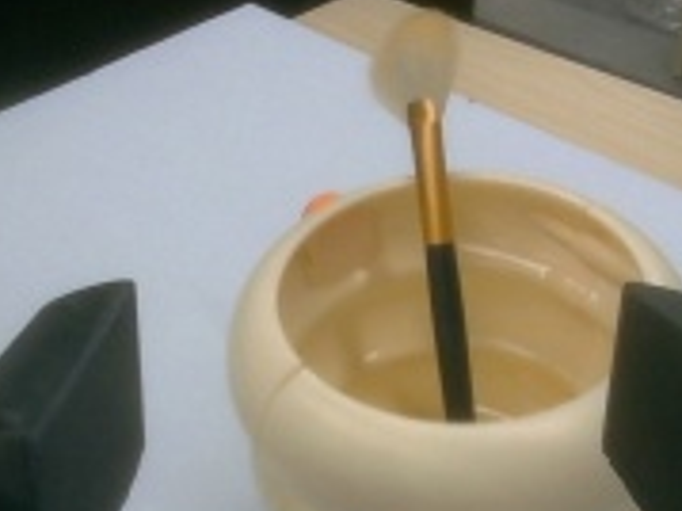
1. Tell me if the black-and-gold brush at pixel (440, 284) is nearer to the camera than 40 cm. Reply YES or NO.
YES
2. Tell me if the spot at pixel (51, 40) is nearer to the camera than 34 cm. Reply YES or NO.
NO
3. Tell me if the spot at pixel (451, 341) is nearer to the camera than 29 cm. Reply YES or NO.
YES
